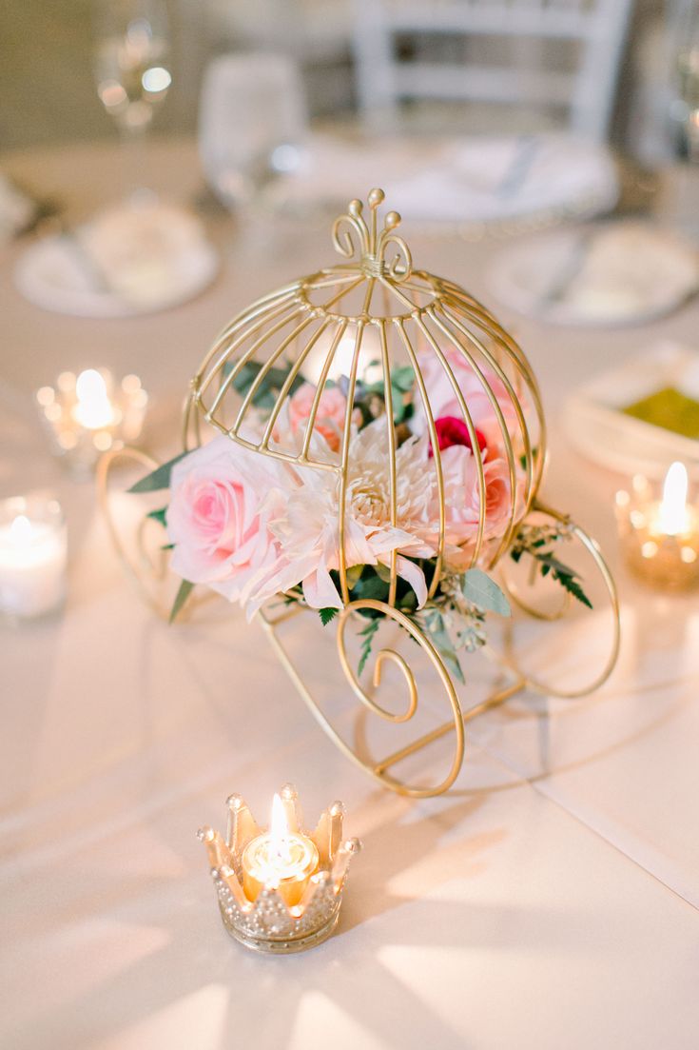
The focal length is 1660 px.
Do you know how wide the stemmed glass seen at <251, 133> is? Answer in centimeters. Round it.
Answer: 9 centimeters
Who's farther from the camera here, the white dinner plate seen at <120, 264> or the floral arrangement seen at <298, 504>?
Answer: the white dinner plate
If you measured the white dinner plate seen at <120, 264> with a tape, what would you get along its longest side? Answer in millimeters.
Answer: 170 millimeters
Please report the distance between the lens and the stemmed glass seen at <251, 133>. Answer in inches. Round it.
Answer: 54 inches
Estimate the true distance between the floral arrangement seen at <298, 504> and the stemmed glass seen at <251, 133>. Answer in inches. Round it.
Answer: 24 inches
